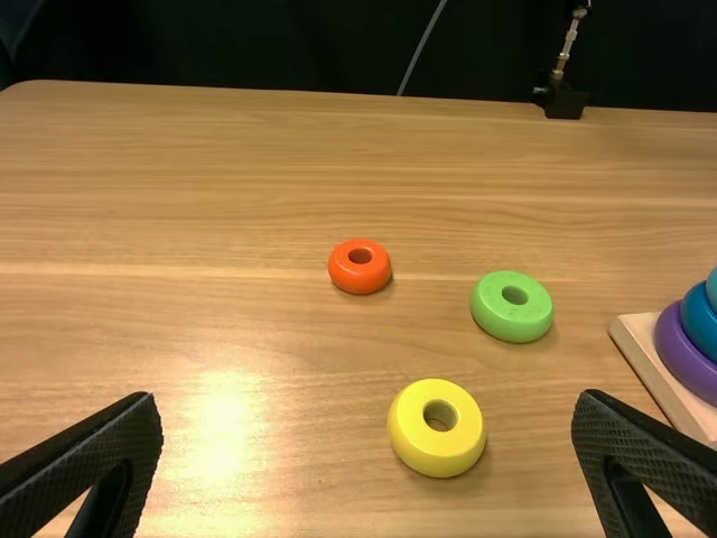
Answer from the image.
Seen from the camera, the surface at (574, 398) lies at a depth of 24.9cm.
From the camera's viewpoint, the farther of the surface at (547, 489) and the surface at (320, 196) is the surface at (320, 196).
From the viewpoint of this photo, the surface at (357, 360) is 26.0cm away.
